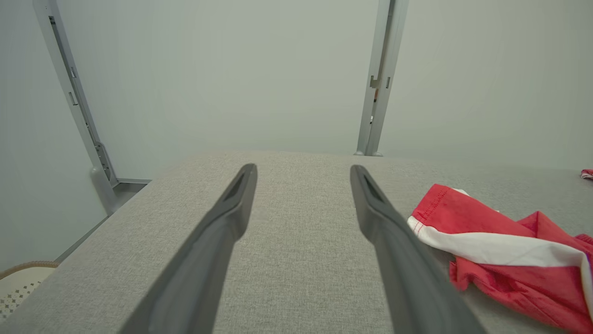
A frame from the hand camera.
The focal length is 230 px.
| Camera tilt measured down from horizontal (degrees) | 30 degrees |
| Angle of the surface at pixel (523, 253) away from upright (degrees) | 44 degrees |
